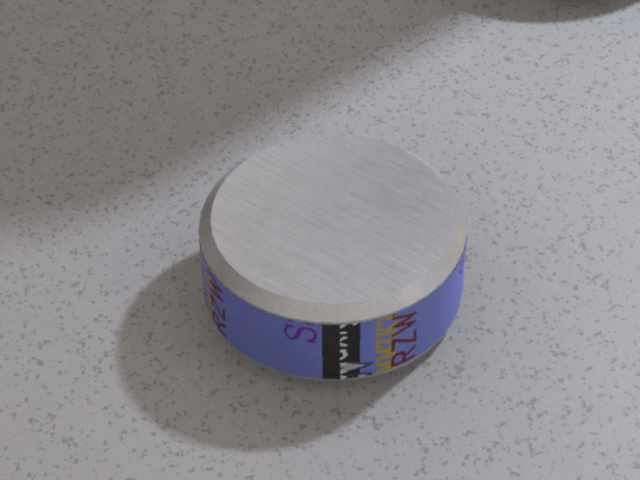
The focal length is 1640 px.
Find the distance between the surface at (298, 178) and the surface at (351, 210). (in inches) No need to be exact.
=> 1 in
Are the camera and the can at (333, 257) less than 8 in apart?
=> No
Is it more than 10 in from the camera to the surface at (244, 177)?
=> Yes
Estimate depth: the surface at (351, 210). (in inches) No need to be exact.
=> 20 in
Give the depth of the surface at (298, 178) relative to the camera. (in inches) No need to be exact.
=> 21 in
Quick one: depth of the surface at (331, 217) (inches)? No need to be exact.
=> 20 in
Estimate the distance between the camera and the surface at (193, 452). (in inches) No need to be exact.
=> 20 in
